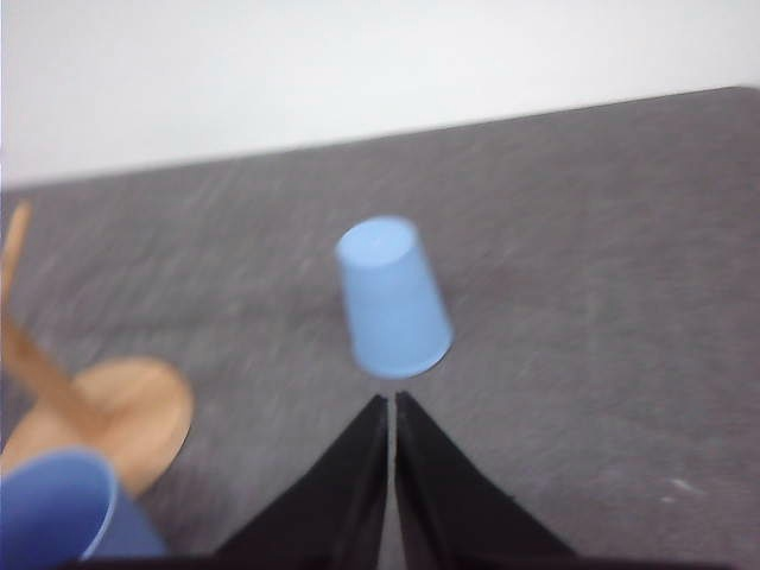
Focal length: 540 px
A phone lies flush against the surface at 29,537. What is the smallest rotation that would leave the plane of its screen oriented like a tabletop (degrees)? 86 degrees
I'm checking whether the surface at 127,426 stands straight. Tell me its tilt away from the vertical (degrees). 87 degrees
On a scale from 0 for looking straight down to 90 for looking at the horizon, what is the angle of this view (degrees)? 49 degrees
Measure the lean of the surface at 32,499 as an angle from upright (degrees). 7 degrees
